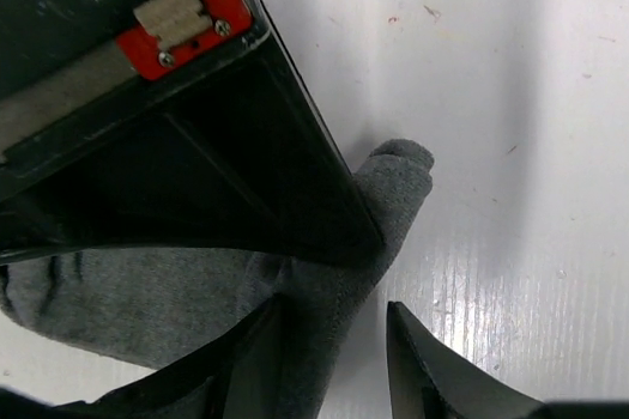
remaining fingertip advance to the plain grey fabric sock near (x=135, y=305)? Something like 1.3 centimetres.
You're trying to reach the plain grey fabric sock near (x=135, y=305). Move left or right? I'd say left.
